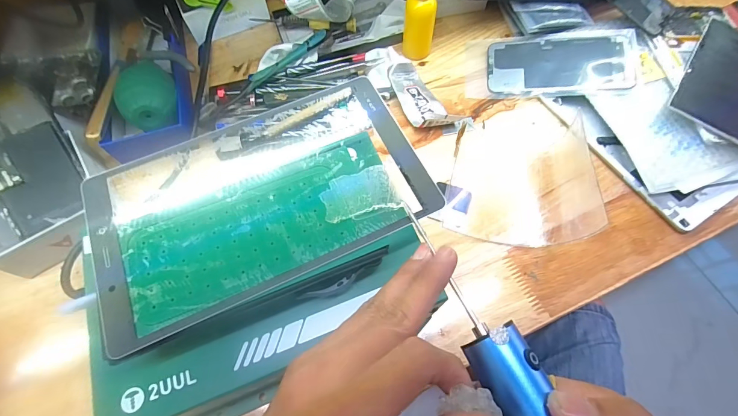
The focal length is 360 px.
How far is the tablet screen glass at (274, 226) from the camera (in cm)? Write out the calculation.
Edges: (94, 279), (408, 140)
Actual size ≈ 21.6 cm
Size in pixels = sqrt((408 - 94)^2 + (279 - 140)^2) = 343 px
Depth = focal length * actual size / size in pixels = 360 * 21.6 / 343 = 22.7 cm
